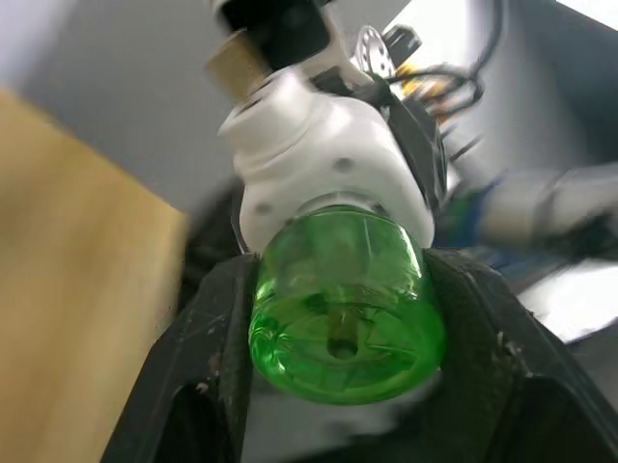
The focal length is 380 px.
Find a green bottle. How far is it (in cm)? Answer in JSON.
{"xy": [346, 330], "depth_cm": 7.8}
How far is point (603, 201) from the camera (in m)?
0.226
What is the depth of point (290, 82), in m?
0.103
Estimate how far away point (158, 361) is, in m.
0.062
